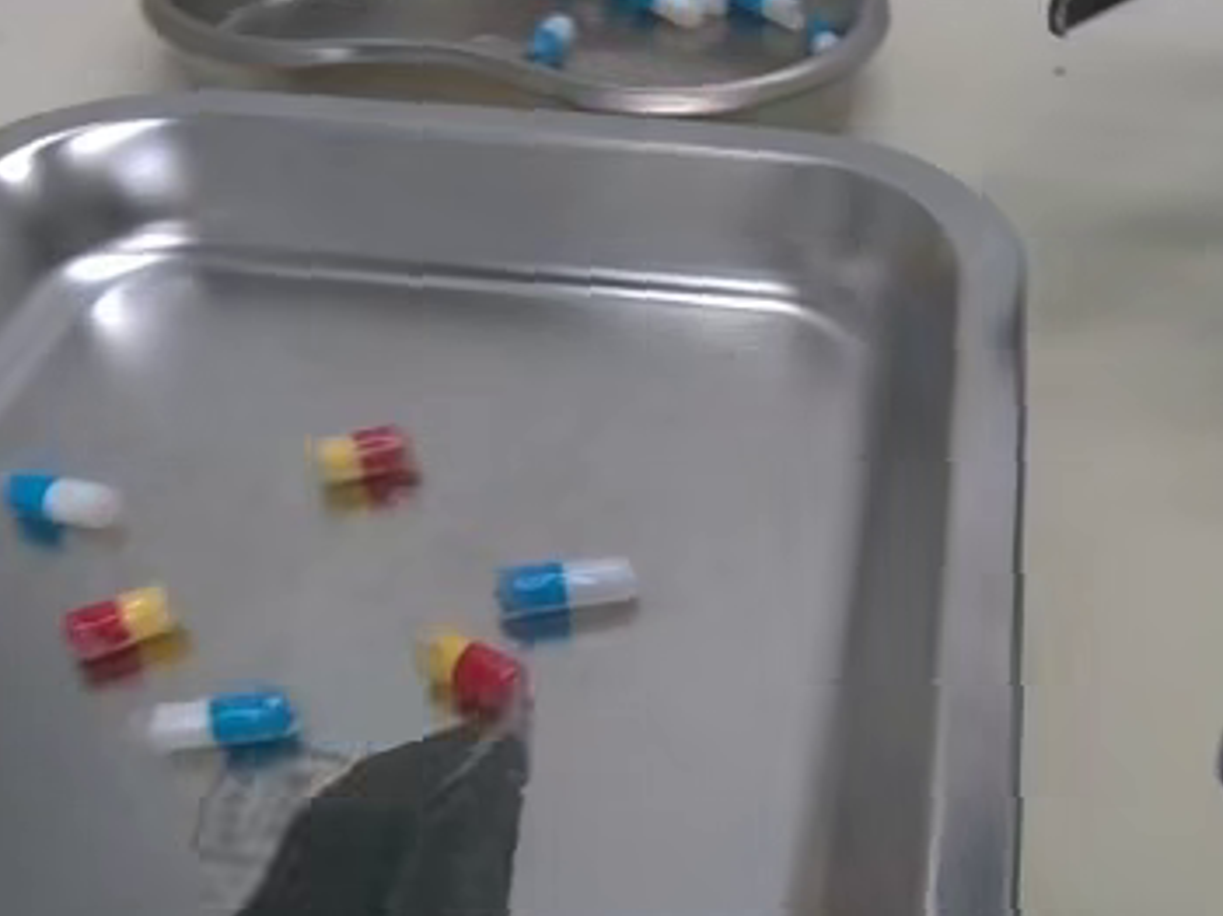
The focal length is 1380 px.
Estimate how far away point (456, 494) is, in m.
0.238
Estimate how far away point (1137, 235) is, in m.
0.296
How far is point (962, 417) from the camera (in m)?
0.215
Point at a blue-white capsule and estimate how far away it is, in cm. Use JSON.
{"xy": [560, 585], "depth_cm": 21.3}
